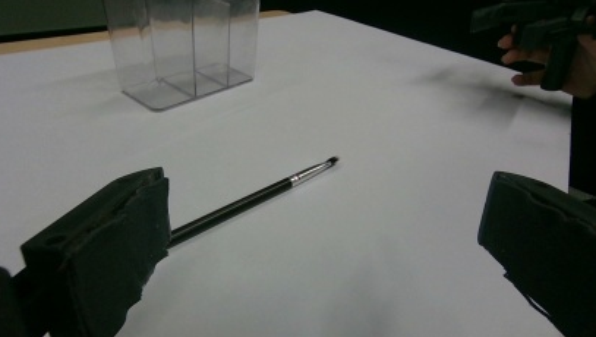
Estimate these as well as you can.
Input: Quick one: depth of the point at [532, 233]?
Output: 6.9 centimeters
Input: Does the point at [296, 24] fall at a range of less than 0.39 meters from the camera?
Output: no
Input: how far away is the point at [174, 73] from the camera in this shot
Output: 27.1 centimeters
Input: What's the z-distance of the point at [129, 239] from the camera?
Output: 6.9 centimeters
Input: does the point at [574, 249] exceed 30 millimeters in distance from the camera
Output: yes
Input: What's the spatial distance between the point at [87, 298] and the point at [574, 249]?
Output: 9.2 centimeters
